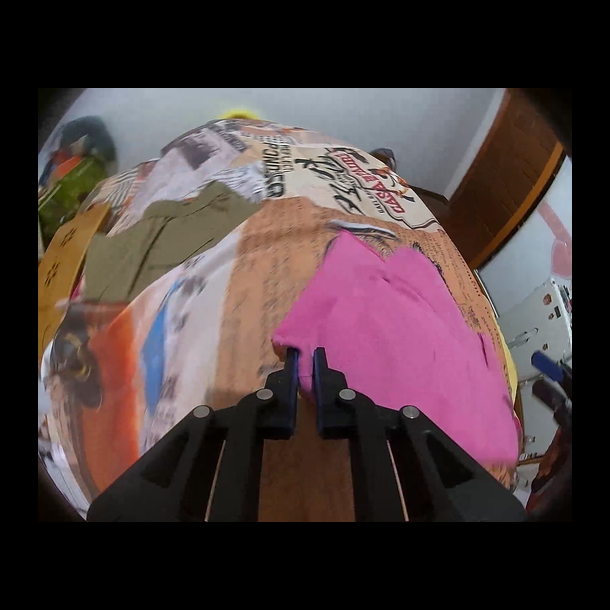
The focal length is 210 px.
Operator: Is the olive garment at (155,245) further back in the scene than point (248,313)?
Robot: yep
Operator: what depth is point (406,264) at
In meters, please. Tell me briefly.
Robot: Estimated at 0.191 m.
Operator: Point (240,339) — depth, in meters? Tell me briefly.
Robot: It's 0.145 m away.
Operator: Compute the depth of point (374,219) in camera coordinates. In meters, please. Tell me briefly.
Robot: Roughly 0.290 m.
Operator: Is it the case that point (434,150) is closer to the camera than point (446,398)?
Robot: nope
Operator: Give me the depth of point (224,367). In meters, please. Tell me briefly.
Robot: Its depth is about 0.129 m.
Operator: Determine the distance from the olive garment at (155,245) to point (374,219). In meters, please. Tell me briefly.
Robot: Straight line: 0.355 m.
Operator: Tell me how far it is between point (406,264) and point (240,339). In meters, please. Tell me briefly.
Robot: Close to 0.172 m.
